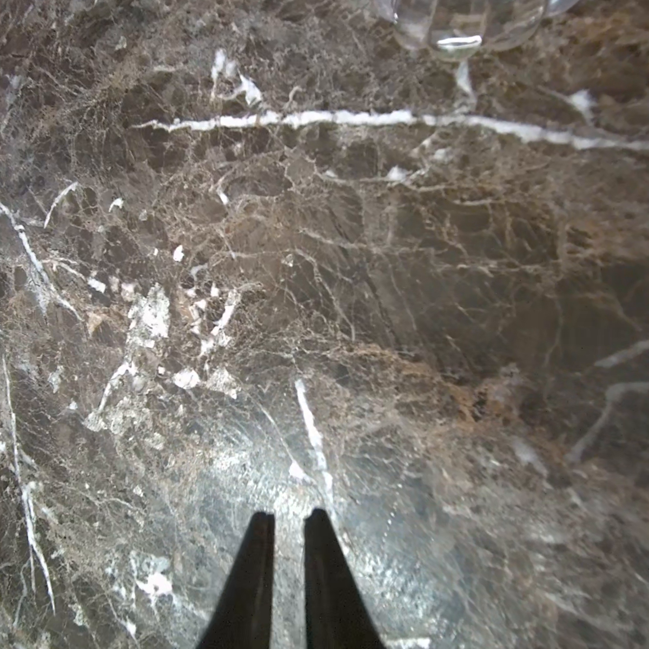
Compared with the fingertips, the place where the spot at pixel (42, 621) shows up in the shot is lower.
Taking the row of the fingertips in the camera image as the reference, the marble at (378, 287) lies above it.
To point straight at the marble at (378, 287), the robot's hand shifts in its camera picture up.
